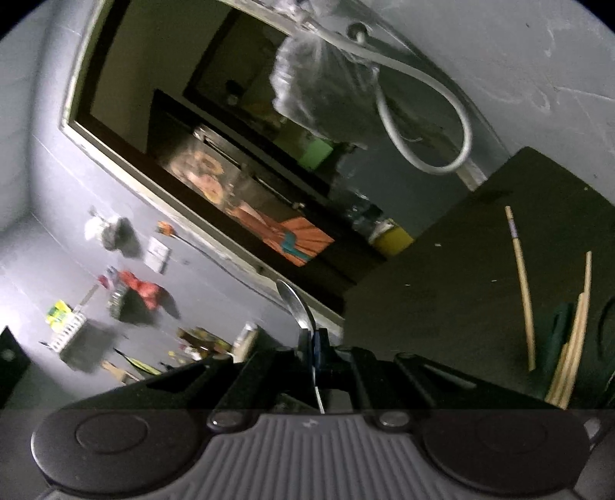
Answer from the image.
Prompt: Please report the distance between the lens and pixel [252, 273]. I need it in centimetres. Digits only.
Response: 102.7

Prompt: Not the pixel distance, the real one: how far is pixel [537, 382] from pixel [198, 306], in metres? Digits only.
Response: 1.261

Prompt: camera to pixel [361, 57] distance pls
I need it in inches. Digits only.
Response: 16.9

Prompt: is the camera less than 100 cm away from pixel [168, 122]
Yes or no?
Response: no

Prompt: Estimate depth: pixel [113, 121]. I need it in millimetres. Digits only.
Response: 1372

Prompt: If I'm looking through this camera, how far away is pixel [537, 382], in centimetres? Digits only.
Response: 17.9

